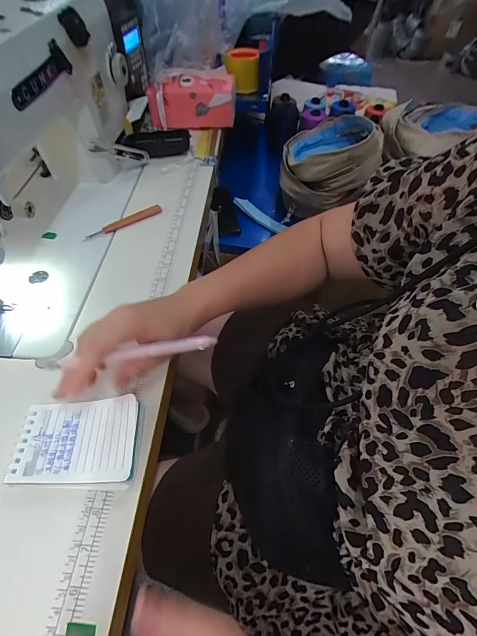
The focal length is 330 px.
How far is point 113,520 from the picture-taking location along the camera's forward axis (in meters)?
0.274

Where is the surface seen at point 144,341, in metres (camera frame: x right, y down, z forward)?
(-0.083, 0.021, 0.294)

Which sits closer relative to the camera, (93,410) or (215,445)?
(93,410)

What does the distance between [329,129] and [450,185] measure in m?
0.583

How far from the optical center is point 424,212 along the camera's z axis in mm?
279

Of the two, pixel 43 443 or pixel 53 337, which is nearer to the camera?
pixel 43 443

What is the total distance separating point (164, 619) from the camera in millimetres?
191

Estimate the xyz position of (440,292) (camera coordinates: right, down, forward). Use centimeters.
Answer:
(14.4, -1.8, 23.5)

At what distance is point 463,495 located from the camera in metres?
0.188

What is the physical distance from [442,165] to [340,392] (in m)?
0.217

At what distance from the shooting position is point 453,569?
177 millimetres

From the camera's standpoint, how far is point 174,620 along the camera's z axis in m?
0.192

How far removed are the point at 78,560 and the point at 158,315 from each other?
20.4cm

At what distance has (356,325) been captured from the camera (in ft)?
1.725

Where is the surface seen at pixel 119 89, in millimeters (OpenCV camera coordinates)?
(-196, -375, 544)

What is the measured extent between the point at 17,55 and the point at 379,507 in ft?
1.781

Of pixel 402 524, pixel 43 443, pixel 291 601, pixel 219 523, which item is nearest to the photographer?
pixel 402 524

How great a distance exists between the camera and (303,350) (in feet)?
1.224

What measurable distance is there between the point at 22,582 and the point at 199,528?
27.1 centimetres

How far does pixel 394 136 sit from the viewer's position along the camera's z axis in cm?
68.2

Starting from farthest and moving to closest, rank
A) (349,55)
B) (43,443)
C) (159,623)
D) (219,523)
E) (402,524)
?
(349,55), (219,523), (43,443), (402,524), (159,623)

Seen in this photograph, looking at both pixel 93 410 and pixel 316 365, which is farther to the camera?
pixel 316 365

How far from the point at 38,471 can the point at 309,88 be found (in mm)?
1890
